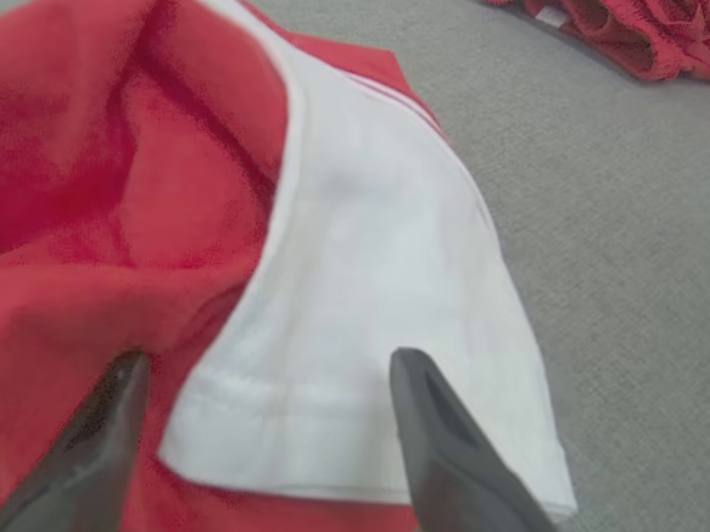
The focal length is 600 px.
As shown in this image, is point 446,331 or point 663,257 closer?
point 446,331

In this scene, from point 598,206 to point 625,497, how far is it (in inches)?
5.26

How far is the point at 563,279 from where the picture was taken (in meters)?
0.233

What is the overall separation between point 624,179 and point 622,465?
150mm

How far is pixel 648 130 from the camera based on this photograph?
331mm

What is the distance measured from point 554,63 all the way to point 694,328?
7.14 inches

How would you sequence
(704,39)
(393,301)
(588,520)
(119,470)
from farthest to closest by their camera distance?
(704,39) > (588,520) > (393,301) > (119,470)

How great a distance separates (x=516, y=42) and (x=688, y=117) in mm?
101

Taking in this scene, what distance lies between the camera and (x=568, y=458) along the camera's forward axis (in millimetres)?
181

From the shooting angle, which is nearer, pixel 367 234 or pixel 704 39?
pixel 367 234

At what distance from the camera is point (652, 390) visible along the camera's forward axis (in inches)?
8.31

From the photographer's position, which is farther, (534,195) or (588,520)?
(534,195)

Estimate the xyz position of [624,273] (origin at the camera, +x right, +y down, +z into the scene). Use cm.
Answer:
(10.3, 0.4, 24.7)

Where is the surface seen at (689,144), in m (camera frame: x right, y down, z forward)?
(0.168, -0.060, 0.334)

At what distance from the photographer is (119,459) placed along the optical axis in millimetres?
75

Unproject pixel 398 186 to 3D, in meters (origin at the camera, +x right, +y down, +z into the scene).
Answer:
(0.009, -0.017, 0.135)

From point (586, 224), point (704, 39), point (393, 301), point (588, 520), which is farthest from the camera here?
point (704, 39)

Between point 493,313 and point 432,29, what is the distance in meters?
0.254

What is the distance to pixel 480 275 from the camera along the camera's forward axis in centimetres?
14.9

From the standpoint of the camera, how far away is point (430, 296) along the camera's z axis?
13.3 centimetres

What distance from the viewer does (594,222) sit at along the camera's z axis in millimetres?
264

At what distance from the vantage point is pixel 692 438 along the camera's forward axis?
20.3 cm

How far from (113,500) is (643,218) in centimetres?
25.9
